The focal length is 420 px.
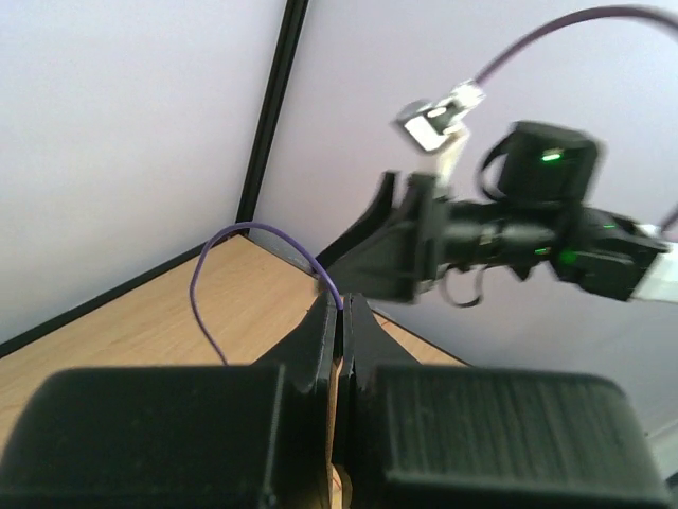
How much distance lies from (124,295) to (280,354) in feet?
2.301

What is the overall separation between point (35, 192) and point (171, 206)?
0.252m

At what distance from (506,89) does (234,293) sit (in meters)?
0.596

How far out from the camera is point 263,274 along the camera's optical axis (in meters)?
0.862

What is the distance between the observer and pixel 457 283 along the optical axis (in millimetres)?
853

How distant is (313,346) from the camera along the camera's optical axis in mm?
92

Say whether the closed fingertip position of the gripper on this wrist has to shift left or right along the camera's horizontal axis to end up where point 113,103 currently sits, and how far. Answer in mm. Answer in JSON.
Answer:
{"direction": "left", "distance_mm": 296}

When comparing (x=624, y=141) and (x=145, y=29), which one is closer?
(x=145, y=29)

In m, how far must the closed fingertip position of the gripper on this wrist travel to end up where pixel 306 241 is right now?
0.818

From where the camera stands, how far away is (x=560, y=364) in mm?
825

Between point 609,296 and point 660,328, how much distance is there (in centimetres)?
51.6

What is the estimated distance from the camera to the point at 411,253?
327 mm

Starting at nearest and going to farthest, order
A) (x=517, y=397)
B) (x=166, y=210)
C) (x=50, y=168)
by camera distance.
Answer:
(x=517, y=397), (x=50, y=168), (x=166, y=210)

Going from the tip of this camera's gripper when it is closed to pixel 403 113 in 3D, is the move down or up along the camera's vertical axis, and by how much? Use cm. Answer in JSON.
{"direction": "up", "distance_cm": 13.4}

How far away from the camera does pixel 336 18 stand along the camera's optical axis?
74.4 cm

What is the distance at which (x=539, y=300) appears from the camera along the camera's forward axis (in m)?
0.796

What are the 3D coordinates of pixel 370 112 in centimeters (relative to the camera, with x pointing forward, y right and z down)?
(78.7, 5.8, -27.1)

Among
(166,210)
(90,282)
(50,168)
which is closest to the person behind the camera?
(50,168)

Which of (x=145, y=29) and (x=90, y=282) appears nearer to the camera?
(x=145, y=29)

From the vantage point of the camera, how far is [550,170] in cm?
31.9

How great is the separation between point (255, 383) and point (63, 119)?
60.0 centimetres

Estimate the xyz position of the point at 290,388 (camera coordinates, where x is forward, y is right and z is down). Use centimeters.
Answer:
(3.9, -0.5, 1.3)

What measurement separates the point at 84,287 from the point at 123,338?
123 millimetres

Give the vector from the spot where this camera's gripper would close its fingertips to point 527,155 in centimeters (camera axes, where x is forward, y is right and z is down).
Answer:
(17.1, 15.2, -9.6)

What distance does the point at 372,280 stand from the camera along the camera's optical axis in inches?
13.22

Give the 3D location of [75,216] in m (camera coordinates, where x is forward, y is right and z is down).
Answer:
(0.588, -0.377, -0.055)

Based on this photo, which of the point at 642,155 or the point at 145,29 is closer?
the point at 145,29
